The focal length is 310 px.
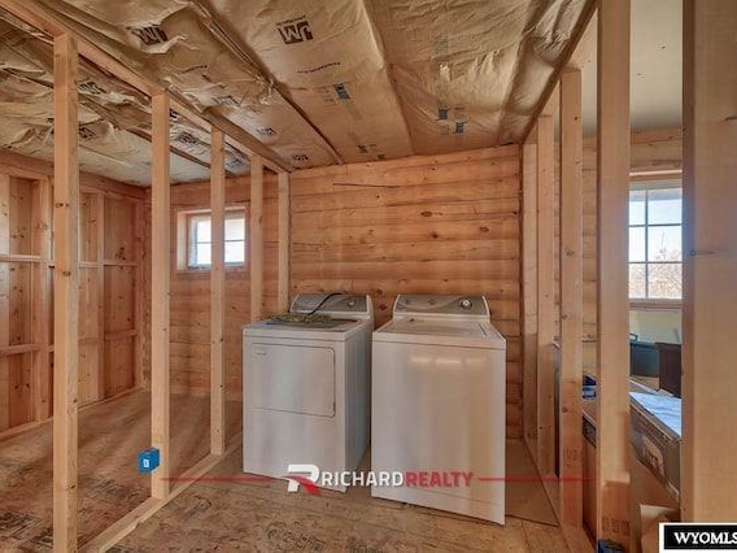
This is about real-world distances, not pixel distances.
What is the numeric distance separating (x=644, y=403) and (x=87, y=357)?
4.15 meters

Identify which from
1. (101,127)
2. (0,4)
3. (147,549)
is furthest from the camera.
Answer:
(101,127)

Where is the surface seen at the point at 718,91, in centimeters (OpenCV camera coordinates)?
(85, -45, 71)

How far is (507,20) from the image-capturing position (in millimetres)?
1146

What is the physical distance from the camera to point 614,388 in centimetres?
103

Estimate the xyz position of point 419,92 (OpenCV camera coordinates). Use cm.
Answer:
(28, -99, 163)

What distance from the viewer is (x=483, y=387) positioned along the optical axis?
57.7 inches

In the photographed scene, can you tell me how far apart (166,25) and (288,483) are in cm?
225

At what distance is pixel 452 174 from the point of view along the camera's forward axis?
2.39 m

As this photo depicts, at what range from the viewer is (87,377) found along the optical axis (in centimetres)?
295

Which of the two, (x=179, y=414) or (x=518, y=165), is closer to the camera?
(x=518, y=165)

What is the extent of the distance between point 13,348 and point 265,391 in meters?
2.23

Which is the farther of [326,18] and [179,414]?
[179,414]

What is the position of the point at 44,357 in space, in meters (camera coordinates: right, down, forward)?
(-2.68, 0.67, 2.61)

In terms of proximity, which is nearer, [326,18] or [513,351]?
[326,18]

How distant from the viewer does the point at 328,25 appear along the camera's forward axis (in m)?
1.19

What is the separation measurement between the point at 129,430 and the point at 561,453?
2.94m

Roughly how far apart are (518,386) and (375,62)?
228 cm

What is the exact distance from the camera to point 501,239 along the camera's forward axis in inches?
90.3

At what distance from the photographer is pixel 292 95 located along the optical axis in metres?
1.68

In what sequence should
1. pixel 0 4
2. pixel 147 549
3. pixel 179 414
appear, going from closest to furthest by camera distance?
pixel 0 4, pixel 147 549, pixel 179 414

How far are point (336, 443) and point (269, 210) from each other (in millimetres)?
2104

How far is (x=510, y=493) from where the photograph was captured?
5.48ft
